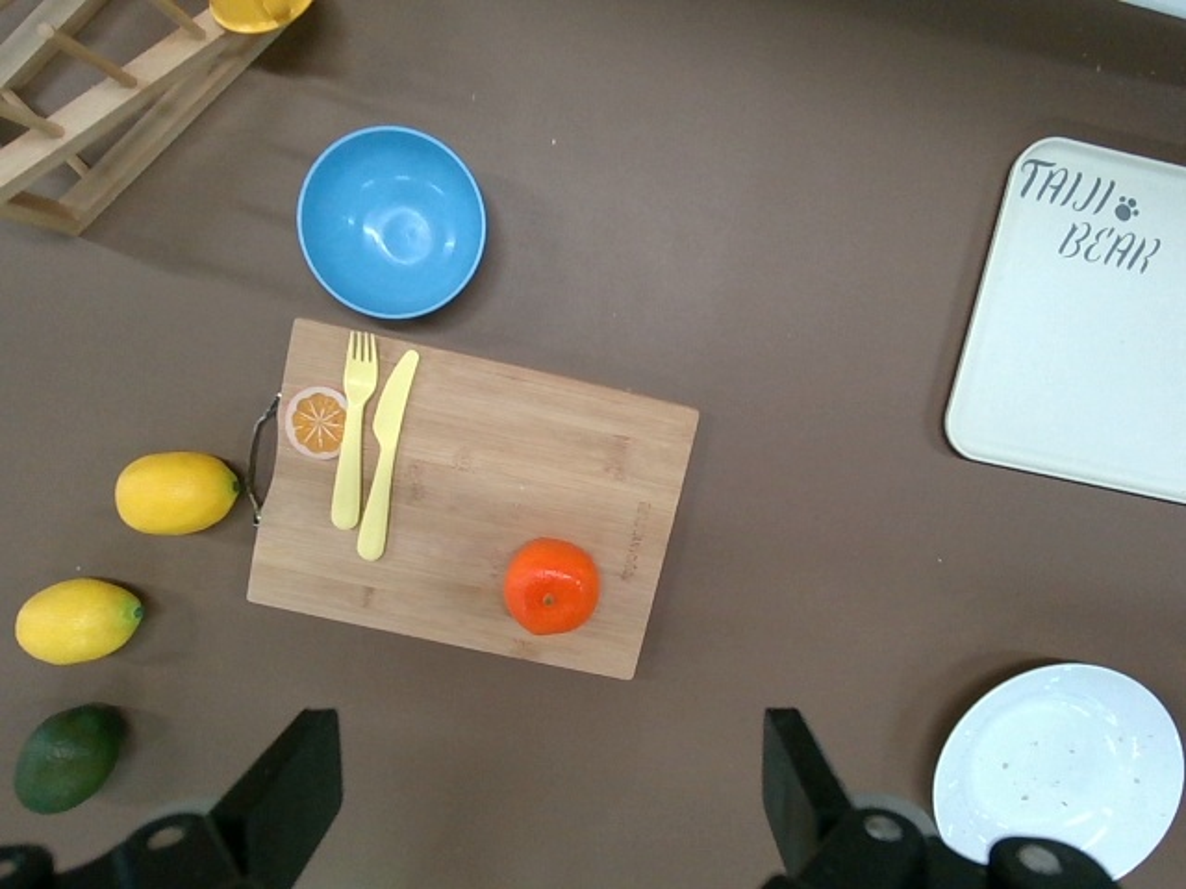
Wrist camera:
Suppose the plate @ (x=1057, y=767) gets flicked horizontally so it crosses the whole picture before leaving. Does it go right or left?
left
In a left-to-right scan of the image, is the plate @ (x=1057, y=767) met before or after the midpoint?
after
